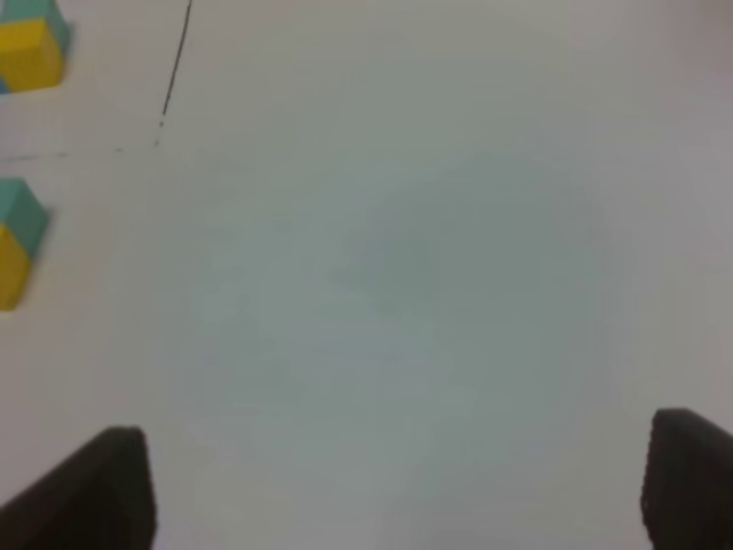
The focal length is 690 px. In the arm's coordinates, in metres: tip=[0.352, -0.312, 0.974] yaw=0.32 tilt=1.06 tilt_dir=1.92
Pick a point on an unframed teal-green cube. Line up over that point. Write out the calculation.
Unframed teal-green cube: pixel (21, 211)
Where the gripper would land: below the picture
Error right in the picture ≈ -0.240 m
Error up in the picture ≈ 0.269 m
Picture right, in the arm's axes = (cos(yaw), sin(yaw)) = (cos(0.32), sin(0.32)) = (0.949, 0.315)
Picture up, in the arm's axes = (-sin(yaw), cos(yaw)) = (-0.315, 0.949)
Move = error right · picture right + error up · picture up = -0.240 · (0.949, 0.315) + 0.269 · (-0.315, 0.949) = (-0.312, 0.180) m
New position = tip + move = (0.352, -0.312) + (-0.312, 0.180) = (0.040, -0.132) m
Length of the move = √((-0.312)² + 0.180²) = 0.360 m
Lined up before moving (within 0.02 m)? 0.360 ≥ 0.02, so no
